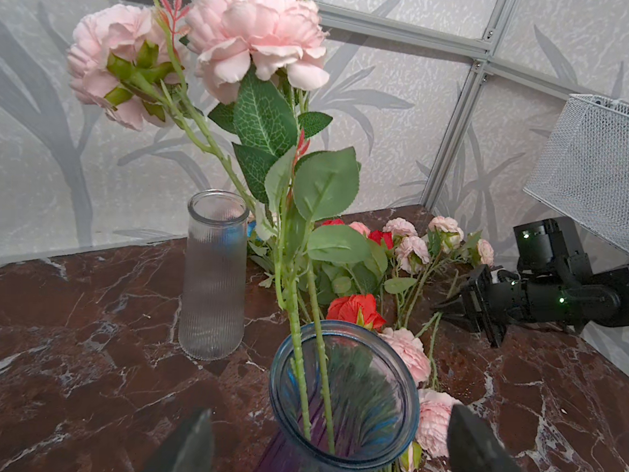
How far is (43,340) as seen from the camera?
0.469 meters

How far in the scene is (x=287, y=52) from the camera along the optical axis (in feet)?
0.574

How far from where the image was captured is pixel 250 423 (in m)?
0.440

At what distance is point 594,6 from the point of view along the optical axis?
0.636 meters

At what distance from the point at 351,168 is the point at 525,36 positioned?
803 mm

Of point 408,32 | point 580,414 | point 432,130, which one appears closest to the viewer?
point 580,414

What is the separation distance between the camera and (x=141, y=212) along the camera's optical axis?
64.9 cm

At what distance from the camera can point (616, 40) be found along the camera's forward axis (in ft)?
2.024

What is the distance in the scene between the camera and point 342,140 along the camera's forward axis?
78.1cm

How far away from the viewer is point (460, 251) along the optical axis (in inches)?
29.81

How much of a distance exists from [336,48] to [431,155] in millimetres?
419

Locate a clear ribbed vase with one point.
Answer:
[213,278]

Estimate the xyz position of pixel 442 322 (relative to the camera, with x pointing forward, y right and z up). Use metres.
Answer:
(0.639, 0.228, -0.143)

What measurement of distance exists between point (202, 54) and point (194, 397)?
392mm

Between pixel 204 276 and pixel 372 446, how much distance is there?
0.267 m

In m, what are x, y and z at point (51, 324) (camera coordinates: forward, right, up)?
(0.489, -0.340, -0.106)

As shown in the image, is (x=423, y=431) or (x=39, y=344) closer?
(x=423, y=431)

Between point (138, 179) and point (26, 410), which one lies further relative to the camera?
point (138, 179)
